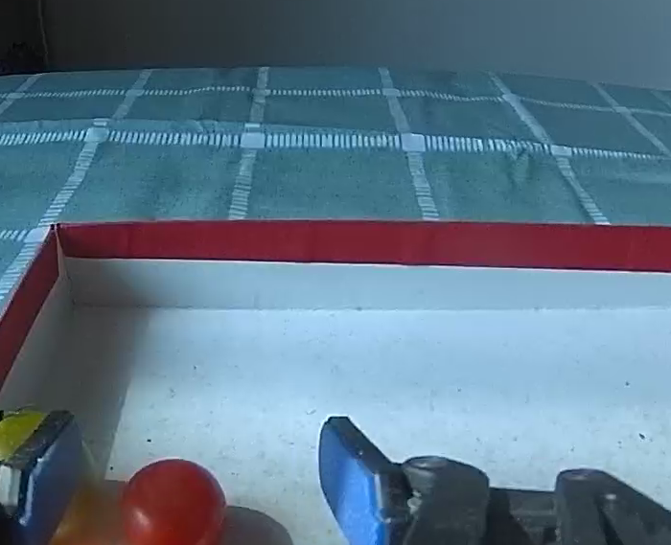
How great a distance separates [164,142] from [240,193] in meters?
0.076

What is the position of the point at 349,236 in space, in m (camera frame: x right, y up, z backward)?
(0.005, 0.013, -0.253)

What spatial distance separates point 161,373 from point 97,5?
3.458 ft

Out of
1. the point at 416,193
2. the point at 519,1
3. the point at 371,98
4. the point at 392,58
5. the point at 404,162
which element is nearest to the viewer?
the point at 416,193

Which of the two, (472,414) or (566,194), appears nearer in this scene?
(472,414)

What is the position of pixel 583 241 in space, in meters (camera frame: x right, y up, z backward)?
(0.095, 0.011, -0.261)

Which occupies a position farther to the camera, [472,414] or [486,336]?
[486,336]

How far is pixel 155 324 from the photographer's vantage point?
0.802 feet

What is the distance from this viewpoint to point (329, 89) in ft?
1.586

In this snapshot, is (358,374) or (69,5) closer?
(358,374)

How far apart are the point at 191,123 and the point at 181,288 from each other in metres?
0.173

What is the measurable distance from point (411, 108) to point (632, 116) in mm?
171

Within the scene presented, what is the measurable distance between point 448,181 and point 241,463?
21.5 centimetres

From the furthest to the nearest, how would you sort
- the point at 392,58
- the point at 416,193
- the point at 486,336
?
the point at 392,58, the point at 416,193, the point at 486,336

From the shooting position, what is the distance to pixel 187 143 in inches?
15.29

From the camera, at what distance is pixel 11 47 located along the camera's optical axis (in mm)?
1085

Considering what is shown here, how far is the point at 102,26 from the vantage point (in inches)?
43.98

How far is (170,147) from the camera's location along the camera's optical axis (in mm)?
384

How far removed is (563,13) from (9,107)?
32.05 inches

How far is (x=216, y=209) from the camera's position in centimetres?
32.5

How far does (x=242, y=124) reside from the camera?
1.307 ft

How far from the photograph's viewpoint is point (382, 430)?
0.688 ft

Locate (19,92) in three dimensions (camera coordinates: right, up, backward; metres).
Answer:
(-0.225, 0.132, -0.471)
